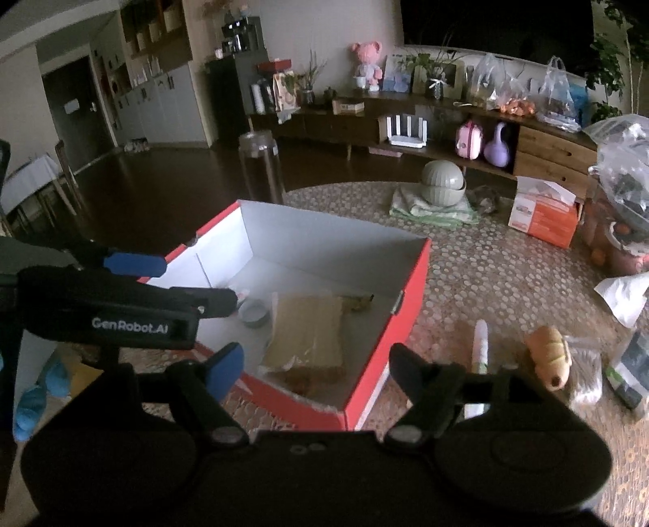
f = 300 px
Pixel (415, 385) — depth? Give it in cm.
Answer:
Relative to the camera, pixel (415, 385) sits at a depth of 9.8 cm.
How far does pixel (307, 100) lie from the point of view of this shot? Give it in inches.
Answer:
The camera is separated from pixel (307, 100) by 80.9 in.
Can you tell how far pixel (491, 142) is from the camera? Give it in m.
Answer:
Pixel (491, 142) sits 1.343 m from the camera.
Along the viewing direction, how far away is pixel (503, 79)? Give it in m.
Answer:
In this image, the depth of pixel (503, 79) is roughly 1.121 m.
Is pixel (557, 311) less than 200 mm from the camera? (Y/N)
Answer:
N.
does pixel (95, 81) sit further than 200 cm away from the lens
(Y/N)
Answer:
Y.
